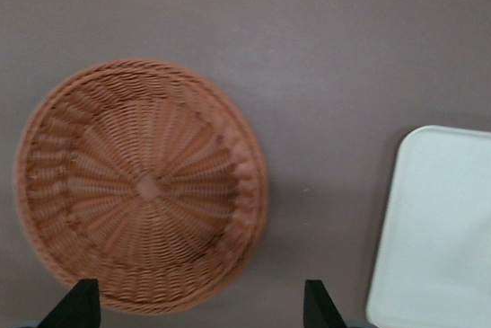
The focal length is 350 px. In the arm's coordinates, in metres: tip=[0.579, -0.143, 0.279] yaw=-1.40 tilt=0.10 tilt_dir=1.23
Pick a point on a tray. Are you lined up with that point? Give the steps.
Tray: pixel (442, 231)
Going straight down, the gripper lands at: (237, 191)
Gap right in the image ≈ 0.250 m
Gap up in the image ≈ -0.054 m
Image right, in the arm's axes = (cos(yaw), sin(yaw)) = (cos(-1.40), sin(-1.40)) = (0.170, -0.985)
Image up, in the arm's axes = (-sin(yaw), cos(yaw)) = (0.985, 0.170)
Move = gap right * image right + gap up * image up = 0.250 * (0.170, -0.985) + (-0.054) * (0.985, 0.170) = (-0.011, -0.255) m
New position = tip + move = (0.579, -0.143) + (-0.011, -0.255) = (0.568, -0.398) m
Length of the move = sqrt((-0.011)^2 + (-0.255)^2) = 0.255 m
Lined up (within 0.02 m)? 0.255 >= 0.02, so no
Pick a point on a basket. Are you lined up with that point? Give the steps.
Basket: pixel (143, 185)
Going straight down, the gripper lands at: (237, 191)
Gap right in the image ≈ -0.120 m
Gap up in the image ≈ 0.005 m
Image right, in the arm's axes = (cos(yaw), sin(yaw)) = (cos(-1.40), sin(-1.40)) = (0.170, -0.985)
Image up, in the arm's axes = (-sin(yaw), cos(yaw)) = (0.985, 0.170)
Move = gap right * image right + gap up * image up = -0.120 * (0.170, -0.985) + 0.005 * (0.985, 0.170) = (-0.015, 0.119) m
New position = tip + move = (0.579, -0.143) + (-0.015, 0.119) = (0.564, -0.024) m
Length of the move = sqrt((-0.015)^2 + 0.119^2) = 0.120 m
Lined up (within 0.02 m)? 0.120 >= 0.02, so no
